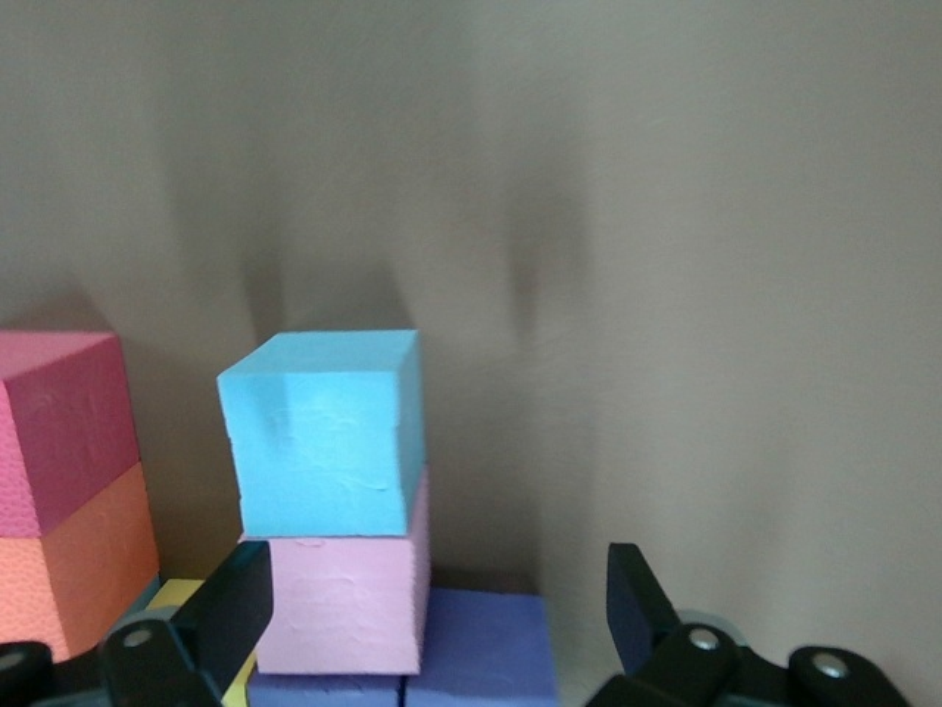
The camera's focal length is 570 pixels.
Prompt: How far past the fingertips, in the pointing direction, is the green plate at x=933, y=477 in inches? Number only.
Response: not visible

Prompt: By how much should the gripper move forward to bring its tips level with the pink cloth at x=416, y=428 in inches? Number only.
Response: not found

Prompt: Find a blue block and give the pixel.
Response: x=324, y=432

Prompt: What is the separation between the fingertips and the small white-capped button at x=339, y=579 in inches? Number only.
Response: not visible

